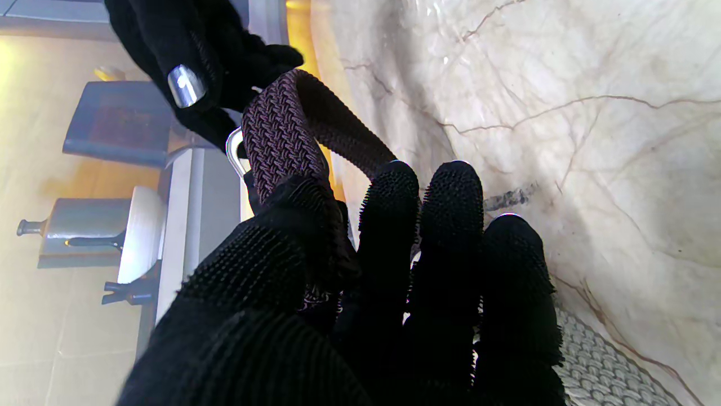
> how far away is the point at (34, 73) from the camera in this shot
505 millimeters
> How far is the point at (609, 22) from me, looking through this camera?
116 millimeters
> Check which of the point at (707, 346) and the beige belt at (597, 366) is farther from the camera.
the beige belt at (597, 366)
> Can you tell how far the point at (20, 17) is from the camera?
562 millimeters
